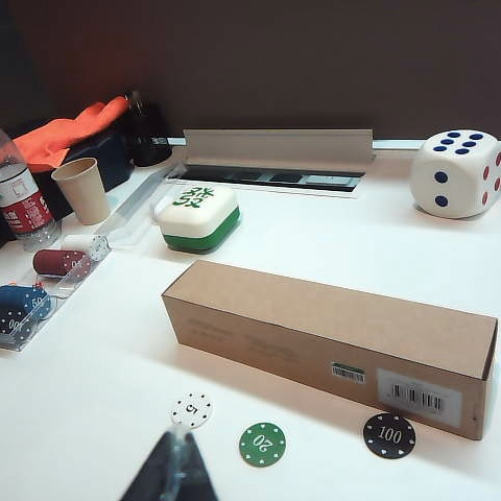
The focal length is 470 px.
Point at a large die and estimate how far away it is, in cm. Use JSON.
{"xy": [458, 166], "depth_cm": 53.7}
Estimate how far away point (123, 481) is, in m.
0.39
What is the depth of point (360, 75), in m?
0.71
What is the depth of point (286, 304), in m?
0.42
